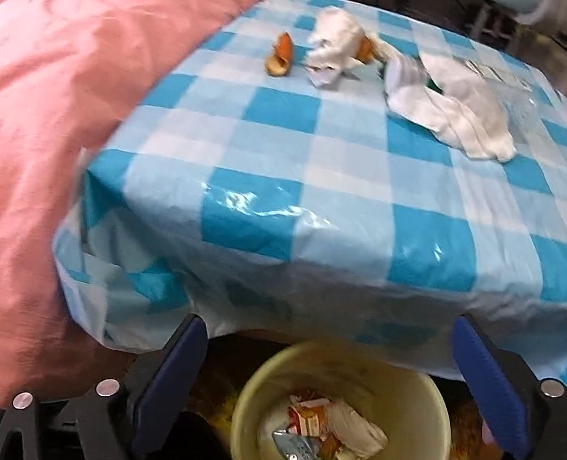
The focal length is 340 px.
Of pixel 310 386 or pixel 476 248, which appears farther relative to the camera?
pixel 310 386

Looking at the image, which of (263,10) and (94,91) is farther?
(263,10)

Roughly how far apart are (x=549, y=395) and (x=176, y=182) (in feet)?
0.67

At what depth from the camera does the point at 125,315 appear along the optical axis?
19.9cm

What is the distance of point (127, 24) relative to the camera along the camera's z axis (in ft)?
0.89

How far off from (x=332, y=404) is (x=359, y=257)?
38.1cm

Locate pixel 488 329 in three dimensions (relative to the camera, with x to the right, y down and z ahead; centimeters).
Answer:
(14.4, 7.2, 20.2)

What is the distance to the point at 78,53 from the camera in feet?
0.74

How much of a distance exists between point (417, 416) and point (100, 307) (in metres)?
0.35

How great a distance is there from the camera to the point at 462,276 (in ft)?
0.59

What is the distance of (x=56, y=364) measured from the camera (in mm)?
166

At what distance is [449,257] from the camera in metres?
0.18

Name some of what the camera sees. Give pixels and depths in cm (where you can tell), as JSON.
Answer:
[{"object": "clear plastic bottle", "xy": [517, 94]}, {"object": "crumpled tissue", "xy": [335, 44], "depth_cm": 26.9}, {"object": "orange peel", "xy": [281, 55], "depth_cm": 29.0}, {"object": "pink duvet", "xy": [0, 116]}, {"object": "checked table", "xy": [385, 209], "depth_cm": 20.1}, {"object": "larger white tissue", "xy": [456, 110], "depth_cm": 24.9}]

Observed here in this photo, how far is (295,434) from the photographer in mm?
433

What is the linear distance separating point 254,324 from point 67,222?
0.646ft

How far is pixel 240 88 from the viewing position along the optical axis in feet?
0.88

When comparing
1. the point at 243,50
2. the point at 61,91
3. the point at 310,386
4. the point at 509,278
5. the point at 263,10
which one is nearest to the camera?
the point at 509,278

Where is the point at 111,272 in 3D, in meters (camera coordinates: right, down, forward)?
(-0.112, 0.027, 0.198)
